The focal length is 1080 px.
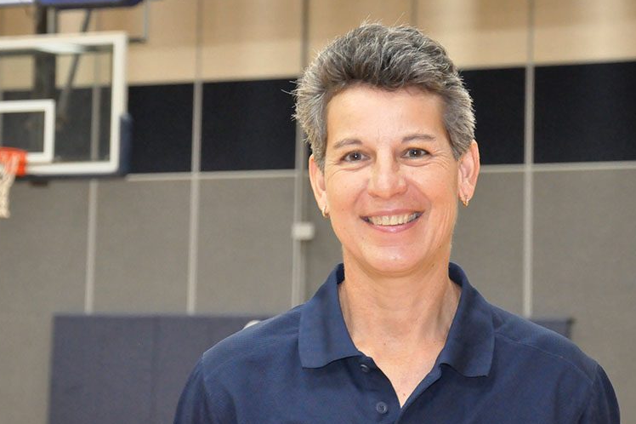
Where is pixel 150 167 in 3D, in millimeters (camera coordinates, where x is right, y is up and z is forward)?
(-1504, 402, 9721)

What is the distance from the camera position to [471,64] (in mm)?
8910

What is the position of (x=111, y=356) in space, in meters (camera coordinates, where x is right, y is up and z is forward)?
(-1.79, -1.25, 9.36)

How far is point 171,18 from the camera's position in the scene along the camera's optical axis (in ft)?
32.2

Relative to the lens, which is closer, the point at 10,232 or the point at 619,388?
the point at 619,388

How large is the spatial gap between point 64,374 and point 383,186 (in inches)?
318

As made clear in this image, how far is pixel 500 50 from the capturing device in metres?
8.86

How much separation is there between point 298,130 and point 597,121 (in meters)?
2.52

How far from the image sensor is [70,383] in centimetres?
948

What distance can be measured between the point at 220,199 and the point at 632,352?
370cm

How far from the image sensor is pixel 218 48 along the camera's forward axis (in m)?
9.70

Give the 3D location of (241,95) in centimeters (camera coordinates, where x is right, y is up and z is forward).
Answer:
(-67, 103, 957)

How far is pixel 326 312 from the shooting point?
7.03 feet

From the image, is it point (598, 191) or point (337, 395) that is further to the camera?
point (598, 191)

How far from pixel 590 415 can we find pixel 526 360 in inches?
6.0

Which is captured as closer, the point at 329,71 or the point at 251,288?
the point at 329,71

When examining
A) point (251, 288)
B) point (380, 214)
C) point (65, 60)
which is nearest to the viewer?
point (380, 214)

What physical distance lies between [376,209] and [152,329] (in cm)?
756

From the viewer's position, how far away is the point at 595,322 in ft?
27.4

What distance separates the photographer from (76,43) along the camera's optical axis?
7773 millimetres

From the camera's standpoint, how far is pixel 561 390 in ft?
6.62

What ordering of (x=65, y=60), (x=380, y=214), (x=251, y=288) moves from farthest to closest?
(x=251, y=288) > (x=65, y=60) > (x=380, y=214)

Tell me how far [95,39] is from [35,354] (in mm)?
3417
